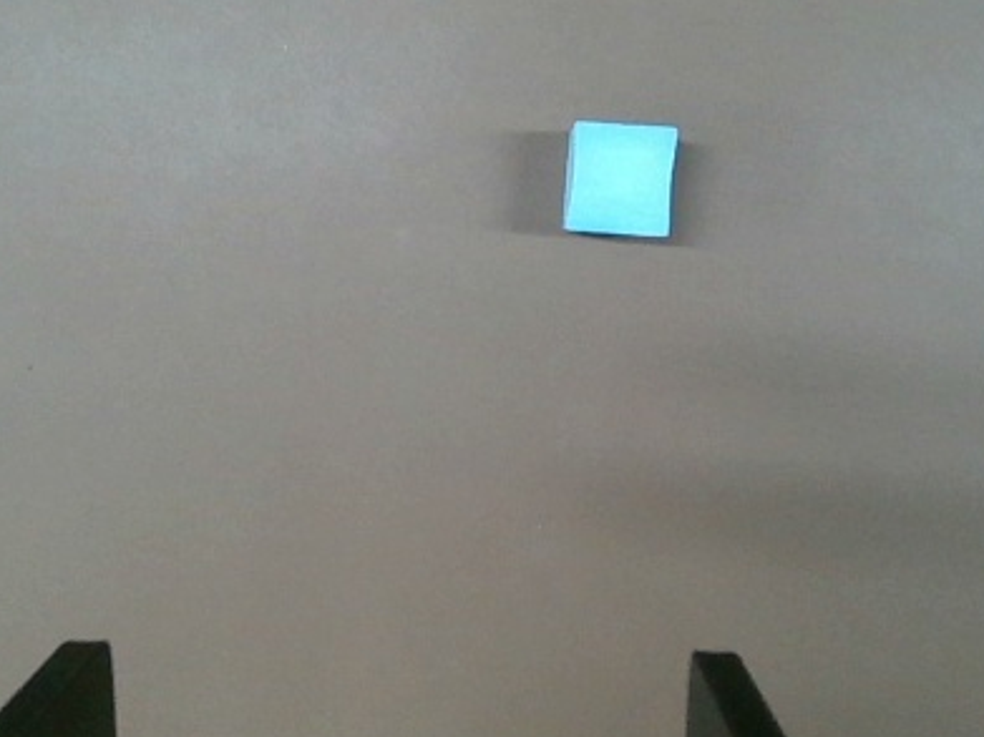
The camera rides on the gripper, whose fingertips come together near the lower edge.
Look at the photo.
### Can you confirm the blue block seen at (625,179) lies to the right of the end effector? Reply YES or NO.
YES

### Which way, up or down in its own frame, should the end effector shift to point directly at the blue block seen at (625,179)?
Move the gripper up.

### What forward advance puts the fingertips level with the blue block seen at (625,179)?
Around 0.397 meters forward.

